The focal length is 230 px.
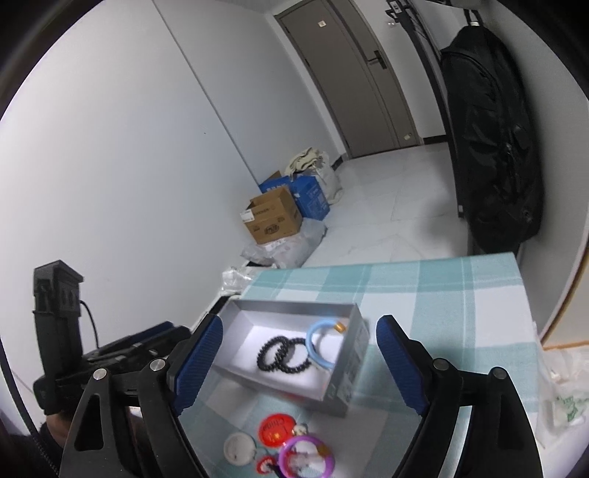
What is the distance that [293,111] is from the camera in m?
1.695

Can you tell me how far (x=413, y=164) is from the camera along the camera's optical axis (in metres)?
1.573

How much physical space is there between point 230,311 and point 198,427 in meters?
0.169

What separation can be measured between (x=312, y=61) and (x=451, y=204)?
6.543ft

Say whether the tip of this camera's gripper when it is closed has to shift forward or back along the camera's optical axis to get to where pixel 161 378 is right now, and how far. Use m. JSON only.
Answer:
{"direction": "back", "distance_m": 0.069}

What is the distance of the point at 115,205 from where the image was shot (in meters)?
0.696

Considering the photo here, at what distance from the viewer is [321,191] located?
4.686ft

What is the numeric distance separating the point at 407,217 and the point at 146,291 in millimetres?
1302

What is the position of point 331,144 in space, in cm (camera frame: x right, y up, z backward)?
(33.3, 119.1, -221.6)

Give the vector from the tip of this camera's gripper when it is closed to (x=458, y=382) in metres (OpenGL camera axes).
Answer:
(0.055, -0.008, 0.073)

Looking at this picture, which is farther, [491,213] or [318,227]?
[318,227]

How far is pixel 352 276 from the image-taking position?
1.055 feet

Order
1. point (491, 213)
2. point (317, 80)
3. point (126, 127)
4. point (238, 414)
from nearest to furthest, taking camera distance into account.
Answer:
point (238, 414) → point (491, 213) → point (126, 127) → point (317, 80)

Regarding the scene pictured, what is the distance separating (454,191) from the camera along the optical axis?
1050 millimetres

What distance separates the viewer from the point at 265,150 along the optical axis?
1.433m

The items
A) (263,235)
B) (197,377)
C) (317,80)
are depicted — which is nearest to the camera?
(197,377)

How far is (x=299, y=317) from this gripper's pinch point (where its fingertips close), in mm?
129

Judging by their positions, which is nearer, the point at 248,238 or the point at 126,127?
the point at 126,127

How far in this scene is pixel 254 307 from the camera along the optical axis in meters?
0.284

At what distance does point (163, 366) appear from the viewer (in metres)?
0.066

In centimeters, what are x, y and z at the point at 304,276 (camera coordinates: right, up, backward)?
(0.8, -3.5, -37.2)

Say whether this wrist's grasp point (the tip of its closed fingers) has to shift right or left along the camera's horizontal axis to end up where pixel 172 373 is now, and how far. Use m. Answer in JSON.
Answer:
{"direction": "left", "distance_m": 0.046}

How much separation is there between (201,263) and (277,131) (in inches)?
44.60

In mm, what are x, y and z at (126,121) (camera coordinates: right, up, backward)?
(-798, 612, -670)

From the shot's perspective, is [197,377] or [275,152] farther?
[275,152]

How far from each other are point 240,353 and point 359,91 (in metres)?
2.399

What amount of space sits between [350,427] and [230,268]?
106.8cm
